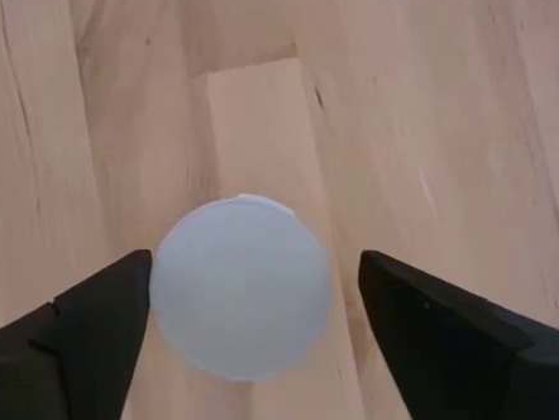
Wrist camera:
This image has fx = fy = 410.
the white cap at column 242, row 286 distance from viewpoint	99 mm
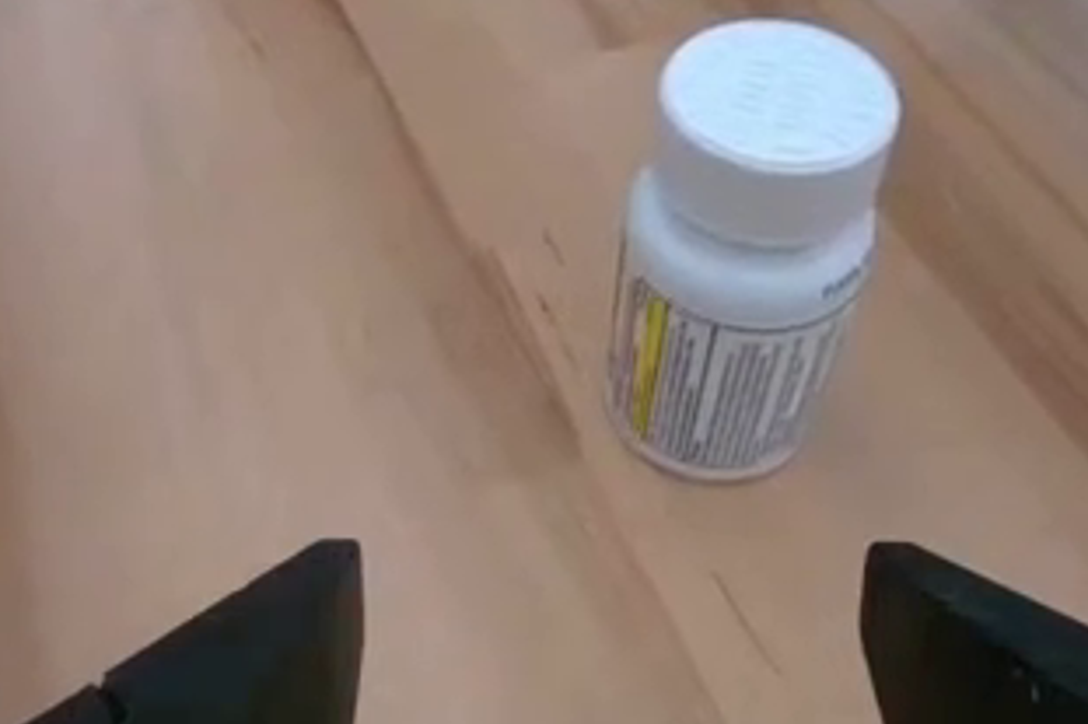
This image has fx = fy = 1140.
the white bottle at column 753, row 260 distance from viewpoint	212 mm
